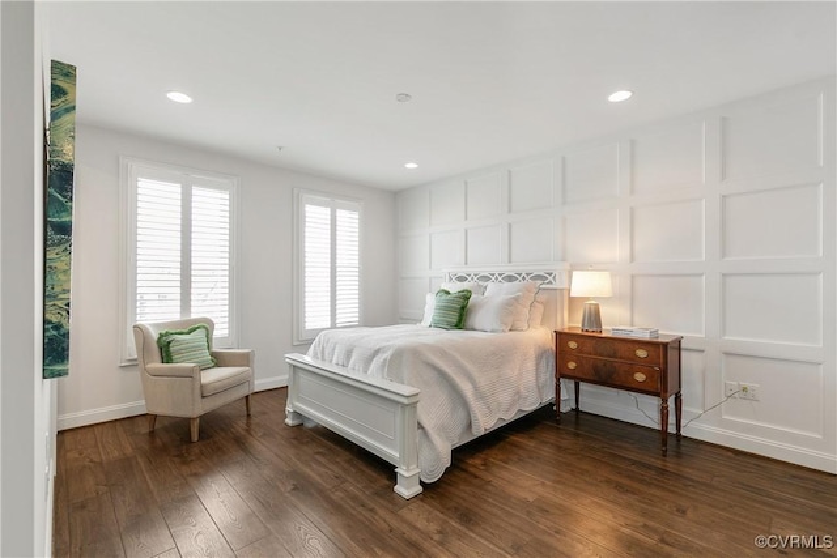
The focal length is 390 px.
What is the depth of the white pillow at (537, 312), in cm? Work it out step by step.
Opposite edges: (539, 299), (533, 328)
Actual size ≈ 28.8 cm
Size in pixels = √((539 - 533)² + (328 - 299)²) = 30 px
Distance = focal length × actual size / size in pixels = 390 × 28.8 / 30 = 374.4 cm
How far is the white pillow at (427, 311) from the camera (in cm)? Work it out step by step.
Opposite edges: (432, 292), (424, 326)
Actual size ≈ 37.4 cm
Size in pixels = √((432 - 424)² + (326 - 292)²) = 35 px
Distance = focal length × actual size / size in pixels = 390 × 37.4 / 35 = 416.7 cm
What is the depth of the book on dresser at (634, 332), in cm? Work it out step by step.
Opposite edges: (610, 330), (658, 334)
Actual size ≈ 38.2 cm
Size in pixels = √((658 - 610)² + (334 - 330)²) = 48 px
Distance = focal length × actual size / size in pixels = 390 × 38.2 / 48 = 310.4 cm
